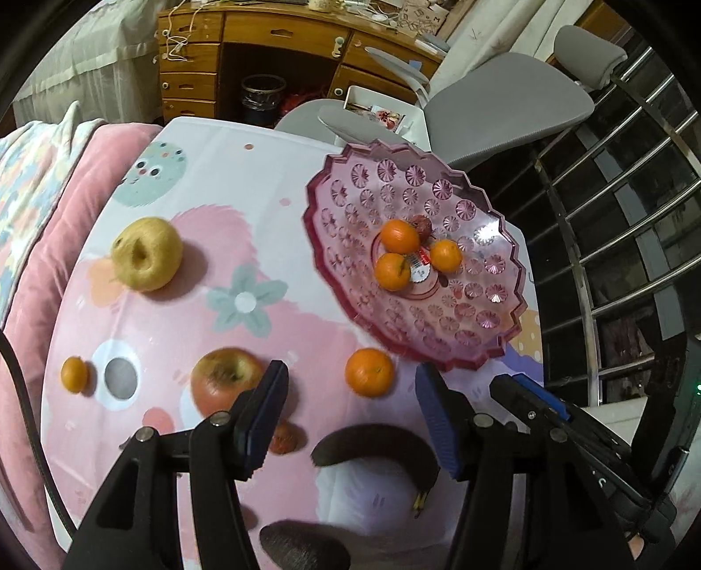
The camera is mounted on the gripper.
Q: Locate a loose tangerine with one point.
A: (370, 372)
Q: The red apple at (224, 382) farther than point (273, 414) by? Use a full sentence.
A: The distance from the camera to the red apple at (224, 382) exceeds that to point (273, 414) by 2.9 in.
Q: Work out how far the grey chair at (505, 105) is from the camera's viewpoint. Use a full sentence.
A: Relative to the camera, the grey chair at (505, 105) sits at a depth of 16.4 in.
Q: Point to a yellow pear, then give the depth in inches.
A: (147, 254), 7.2 in
